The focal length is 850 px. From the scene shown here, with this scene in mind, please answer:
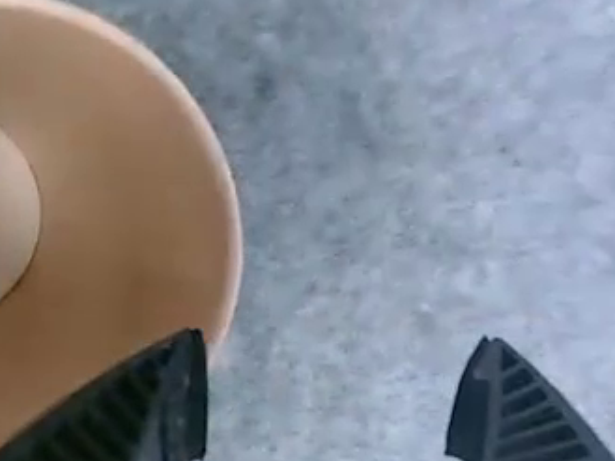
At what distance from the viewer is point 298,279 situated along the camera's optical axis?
25.6cm

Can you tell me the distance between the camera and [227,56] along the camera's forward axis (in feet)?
0.77

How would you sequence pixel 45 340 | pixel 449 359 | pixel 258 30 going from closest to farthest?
1. pixel 45 340
2. pixel 258 30
3. pixel 449 359

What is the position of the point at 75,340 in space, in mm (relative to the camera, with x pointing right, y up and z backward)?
(-49, -23, -175)

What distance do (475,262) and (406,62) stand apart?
0.07 meters

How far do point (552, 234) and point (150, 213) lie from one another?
7.57 inches

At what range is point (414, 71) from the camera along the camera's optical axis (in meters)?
0.28

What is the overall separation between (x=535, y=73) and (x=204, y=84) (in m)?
0.13

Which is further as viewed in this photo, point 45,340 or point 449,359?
point 449,359

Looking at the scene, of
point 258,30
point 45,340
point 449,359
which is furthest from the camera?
point 449,359

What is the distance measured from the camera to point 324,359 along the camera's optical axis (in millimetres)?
263

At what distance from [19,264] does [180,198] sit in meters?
0.06

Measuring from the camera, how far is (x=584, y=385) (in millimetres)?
333

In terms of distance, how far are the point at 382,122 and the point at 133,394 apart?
17.3 centimetres

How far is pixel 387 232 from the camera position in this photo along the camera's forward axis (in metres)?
0.28

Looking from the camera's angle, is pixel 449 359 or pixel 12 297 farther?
pixel 449 359

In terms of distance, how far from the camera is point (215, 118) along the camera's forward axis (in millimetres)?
235

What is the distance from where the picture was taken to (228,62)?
0.24m

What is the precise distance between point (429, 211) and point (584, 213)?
7.4cm

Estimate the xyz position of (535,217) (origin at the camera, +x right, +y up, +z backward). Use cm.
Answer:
(8.1, 0.5, -31.2)

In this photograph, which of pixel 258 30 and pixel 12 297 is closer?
pixel 12 297

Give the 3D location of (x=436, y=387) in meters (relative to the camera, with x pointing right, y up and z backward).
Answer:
(0.043, -0.053, -0.292)

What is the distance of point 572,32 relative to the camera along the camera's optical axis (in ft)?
1.02
